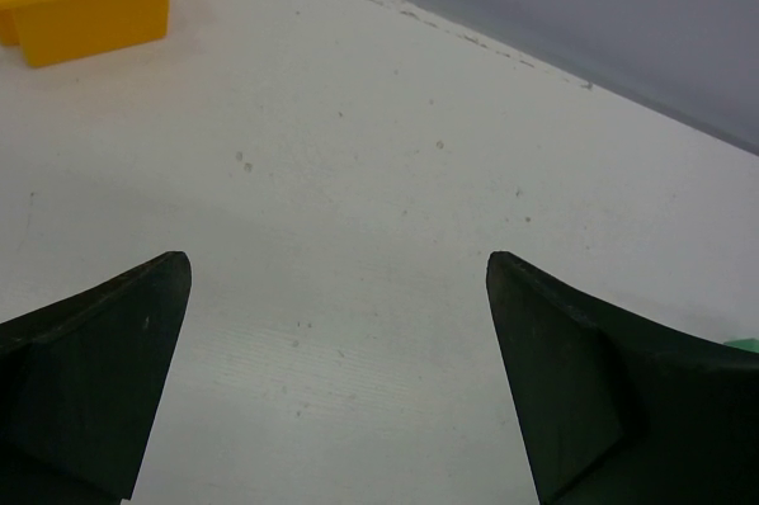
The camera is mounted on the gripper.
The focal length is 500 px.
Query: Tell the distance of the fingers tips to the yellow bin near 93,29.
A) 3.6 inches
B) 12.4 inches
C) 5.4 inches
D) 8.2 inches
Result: B)
